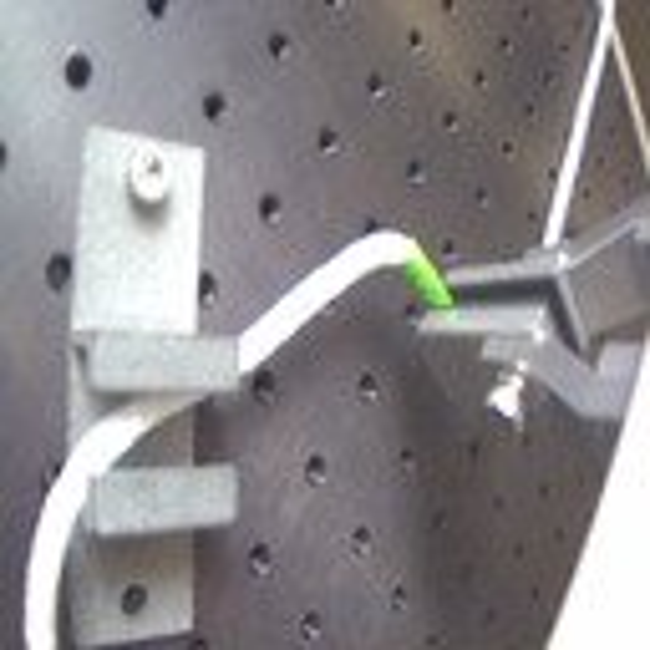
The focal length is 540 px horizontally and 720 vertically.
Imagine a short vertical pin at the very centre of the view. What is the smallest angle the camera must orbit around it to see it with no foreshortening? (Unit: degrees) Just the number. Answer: 54
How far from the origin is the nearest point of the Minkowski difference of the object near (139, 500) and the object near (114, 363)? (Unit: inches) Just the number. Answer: 0.4
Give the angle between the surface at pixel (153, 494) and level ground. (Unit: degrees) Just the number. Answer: 5
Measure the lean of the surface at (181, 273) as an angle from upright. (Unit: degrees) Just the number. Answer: 89
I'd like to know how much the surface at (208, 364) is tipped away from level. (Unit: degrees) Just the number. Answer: 2
